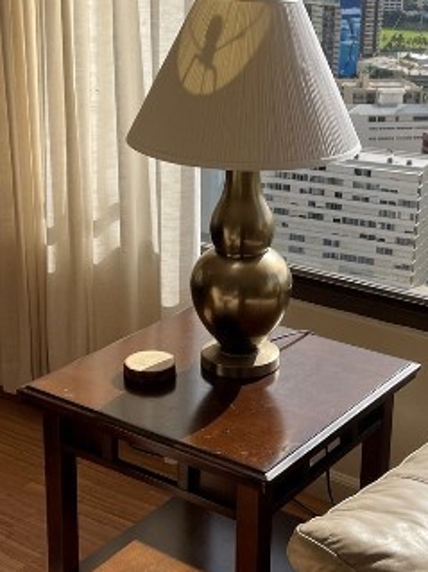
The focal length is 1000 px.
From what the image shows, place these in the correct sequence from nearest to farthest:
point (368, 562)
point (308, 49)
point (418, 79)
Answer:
point (368, 562) → point (308, 49) → point (418, 79)

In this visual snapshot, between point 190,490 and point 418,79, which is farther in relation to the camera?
point 418,79

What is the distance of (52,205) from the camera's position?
2.78m

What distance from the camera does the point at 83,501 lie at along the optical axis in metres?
2.65

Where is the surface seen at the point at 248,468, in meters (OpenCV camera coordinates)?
(0.06, 0.30, 1.66)

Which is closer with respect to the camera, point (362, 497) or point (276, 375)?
point (362, 497)

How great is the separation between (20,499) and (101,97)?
1069 mm

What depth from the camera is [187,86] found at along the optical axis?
1.75 metres

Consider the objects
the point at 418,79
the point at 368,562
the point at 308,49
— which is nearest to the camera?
the point at 368,562

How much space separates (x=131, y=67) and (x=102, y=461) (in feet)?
3.47

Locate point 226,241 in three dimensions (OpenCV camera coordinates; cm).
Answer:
(2, -8, 188)

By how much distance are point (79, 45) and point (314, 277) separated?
2.77 ft

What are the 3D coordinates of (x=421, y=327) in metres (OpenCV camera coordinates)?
(0.50, 0.10, 2.37)

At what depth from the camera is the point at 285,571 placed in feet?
7.12

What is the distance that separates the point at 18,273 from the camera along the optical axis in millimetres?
2938

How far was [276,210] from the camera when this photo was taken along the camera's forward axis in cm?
263

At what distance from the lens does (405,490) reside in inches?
60.6

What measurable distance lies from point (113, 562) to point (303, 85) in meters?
1.10

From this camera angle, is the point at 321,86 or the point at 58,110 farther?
the point at 58,110

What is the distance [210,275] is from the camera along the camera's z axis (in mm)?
1888

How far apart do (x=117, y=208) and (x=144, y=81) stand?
36 cm

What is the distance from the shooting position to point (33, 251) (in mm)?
2894

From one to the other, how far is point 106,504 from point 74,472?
2.16ft
